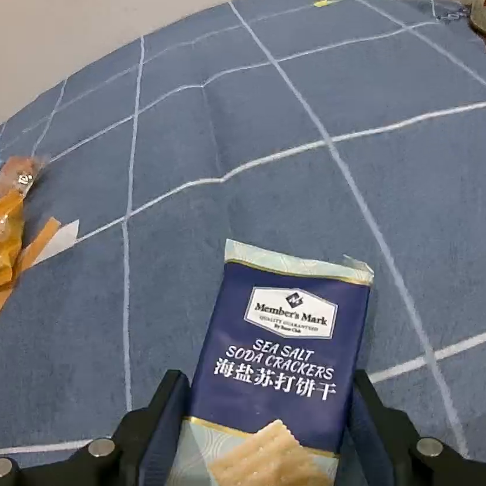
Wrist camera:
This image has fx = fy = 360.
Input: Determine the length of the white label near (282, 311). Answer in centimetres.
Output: 3.0 cm
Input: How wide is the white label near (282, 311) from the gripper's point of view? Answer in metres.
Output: 0.017 m
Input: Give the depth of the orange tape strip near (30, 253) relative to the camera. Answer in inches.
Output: 8.6 in
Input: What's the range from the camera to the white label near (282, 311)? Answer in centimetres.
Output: 12.1 cm
